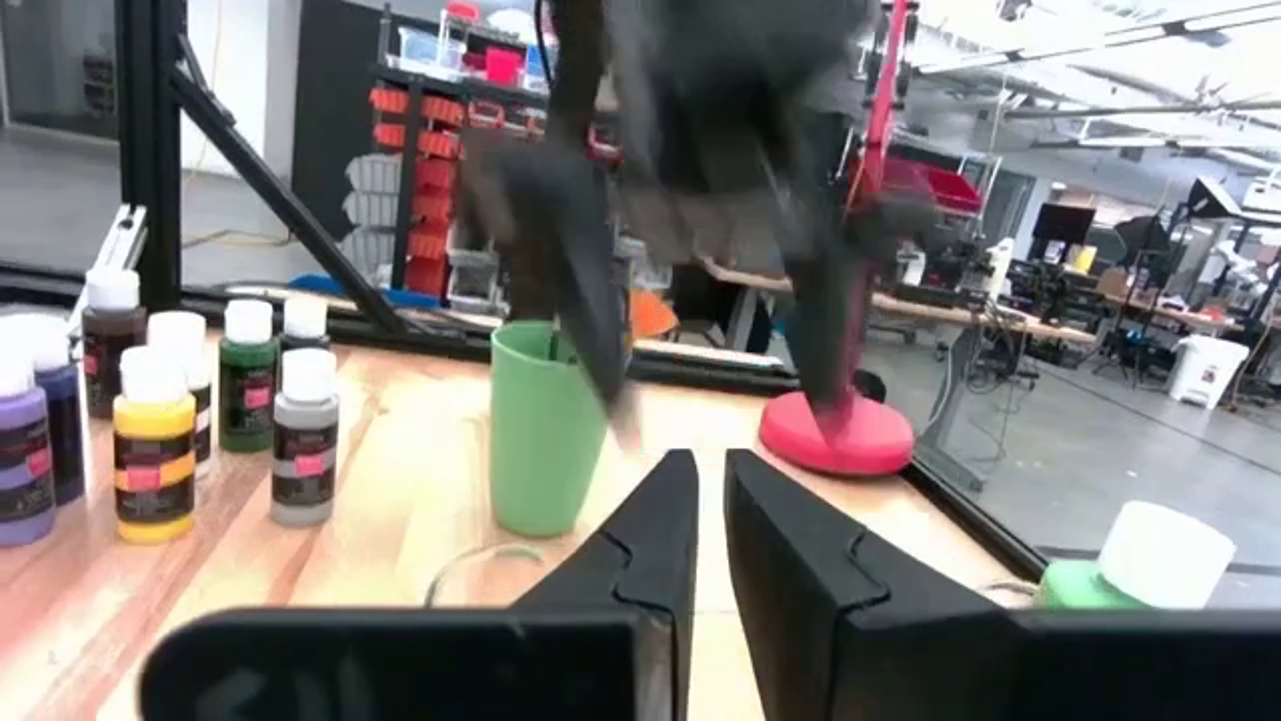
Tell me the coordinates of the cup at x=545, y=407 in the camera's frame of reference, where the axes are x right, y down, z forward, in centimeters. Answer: (-5.6, 2.4, 37.4)
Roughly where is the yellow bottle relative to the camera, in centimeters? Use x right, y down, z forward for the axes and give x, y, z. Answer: (-24.3, 2.3, 32.1)
